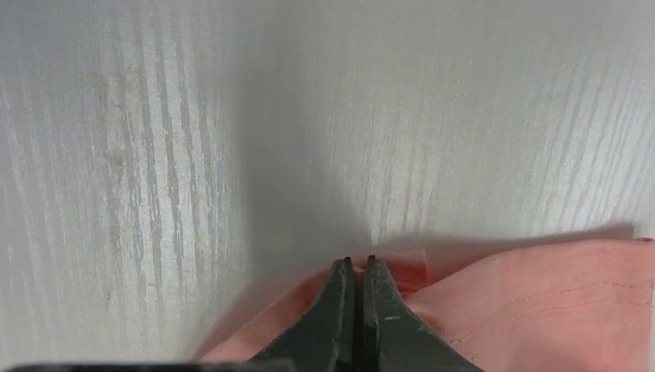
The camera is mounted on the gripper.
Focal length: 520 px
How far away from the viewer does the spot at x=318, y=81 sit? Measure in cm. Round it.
13 cm
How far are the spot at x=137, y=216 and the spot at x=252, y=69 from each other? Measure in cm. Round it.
5 cm
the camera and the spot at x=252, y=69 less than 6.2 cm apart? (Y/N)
N
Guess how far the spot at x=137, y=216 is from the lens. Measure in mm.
139 mm
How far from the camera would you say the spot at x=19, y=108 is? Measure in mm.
126 mm
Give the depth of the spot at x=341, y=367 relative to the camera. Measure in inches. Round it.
3 in
